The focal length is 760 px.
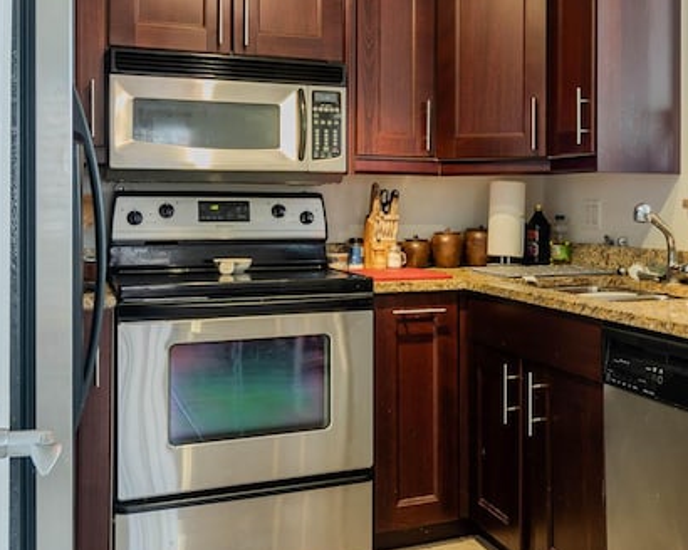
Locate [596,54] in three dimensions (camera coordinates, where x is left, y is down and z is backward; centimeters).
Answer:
(-87, -76, -255)

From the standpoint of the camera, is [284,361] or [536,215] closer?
[284,361]

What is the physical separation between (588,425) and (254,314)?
1071 millimetres

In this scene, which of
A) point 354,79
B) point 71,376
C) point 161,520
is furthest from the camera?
point 354,79

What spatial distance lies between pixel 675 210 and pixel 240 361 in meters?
1.63

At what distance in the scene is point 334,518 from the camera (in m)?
2.61

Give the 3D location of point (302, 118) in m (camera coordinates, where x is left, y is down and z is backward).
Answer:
(0.15, -0.58, -2.76)

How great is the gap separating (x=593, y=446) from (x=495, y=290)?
63 cm

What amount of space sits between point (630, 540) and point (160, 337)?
145cm

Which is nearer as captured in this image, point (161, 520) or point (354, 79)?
point (161, 520)

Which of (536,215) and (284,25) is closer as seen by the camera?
(284,25)

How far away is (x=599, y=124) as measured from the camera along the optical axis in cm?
257

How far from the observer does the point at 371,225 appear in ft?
10.2

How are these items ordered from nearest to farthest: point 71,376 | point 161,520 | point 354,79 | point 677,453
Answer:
point 71,376
point 677,453
point 161,520
point 354,79

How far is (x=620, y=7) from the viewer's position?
256 cm

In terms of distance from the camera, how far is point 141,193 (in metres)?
2.81

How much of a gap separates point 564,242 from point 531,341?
37.2 inches

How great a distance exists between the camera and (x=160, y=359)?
7.79ft

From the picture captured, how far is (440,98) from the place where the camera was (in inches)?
117

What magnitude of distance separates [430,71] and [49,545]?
7.54 ft

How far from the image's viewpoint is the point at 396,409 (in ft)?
8.89

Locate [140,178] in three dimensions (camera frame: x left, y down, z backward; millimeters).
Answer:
(730, -347, -2722)

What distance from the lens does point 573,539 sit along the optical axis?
227 centimetres
